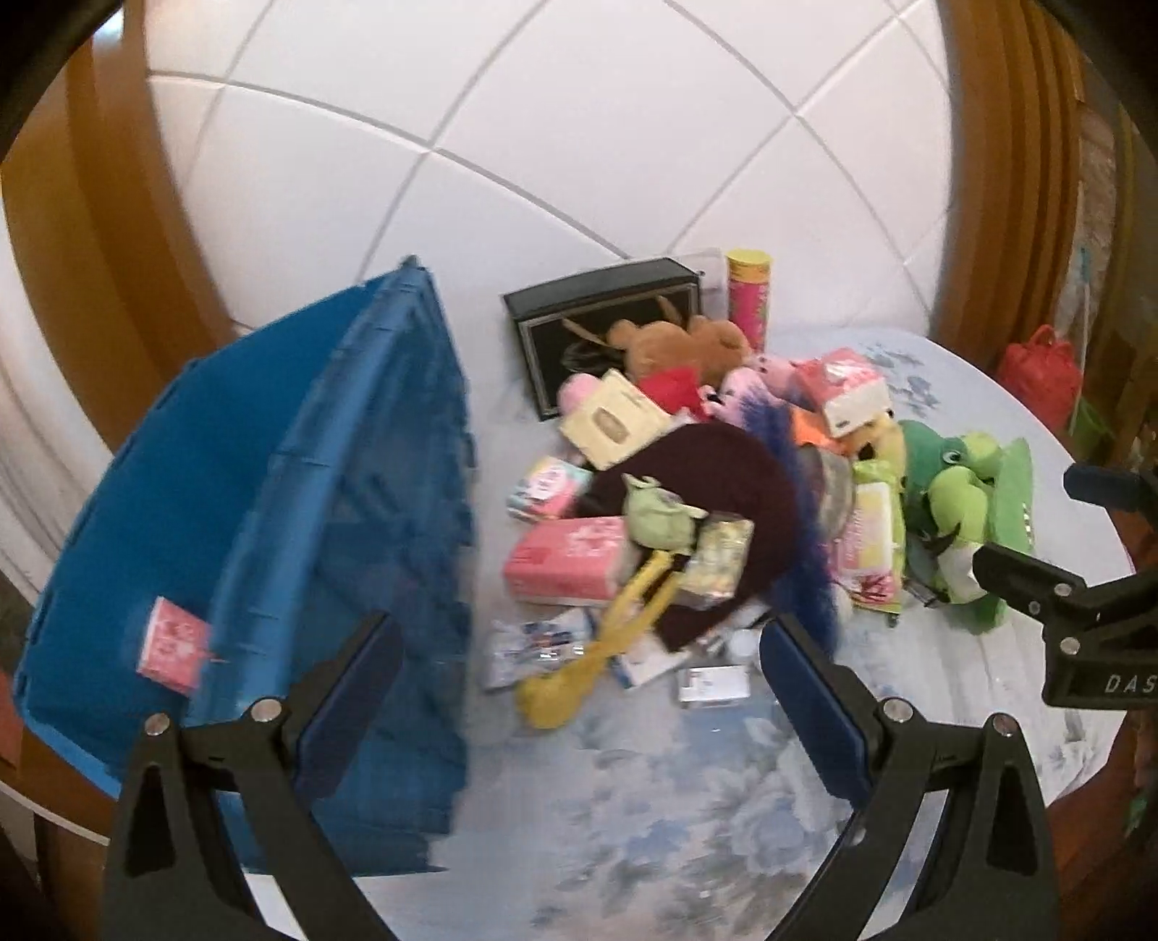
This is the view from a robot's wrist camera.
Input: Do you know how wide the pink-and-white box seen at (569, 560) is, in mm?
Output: Probably around 87 millimeters.
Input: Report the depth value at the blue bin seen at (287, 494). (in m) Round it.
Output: Somewhere near 0.19 meters.
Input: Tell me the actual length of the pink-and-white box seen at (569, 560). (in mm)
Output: Around 128 millimeters long.
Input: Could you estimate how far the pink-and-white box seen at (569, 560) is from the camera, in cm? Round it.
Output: Close to 41 centimeters.
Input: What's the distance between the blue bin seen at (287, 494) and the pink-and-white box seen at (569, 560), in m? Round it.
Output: About 0.26 meters.
